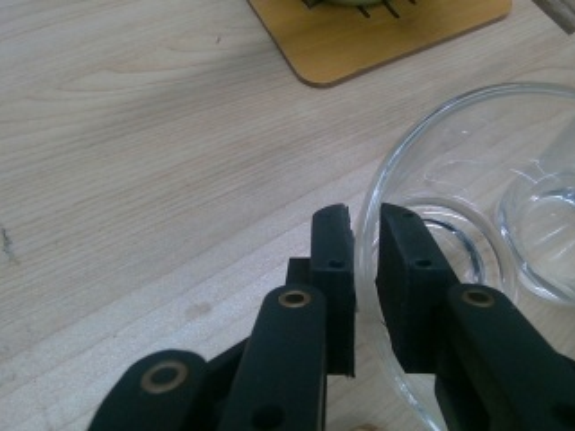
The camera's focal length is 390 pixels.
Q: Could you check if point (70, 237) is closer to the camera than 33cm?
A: Yep
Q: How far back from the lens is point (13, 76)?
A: 19.0cm
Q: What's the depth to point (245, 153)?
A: 17.7cm
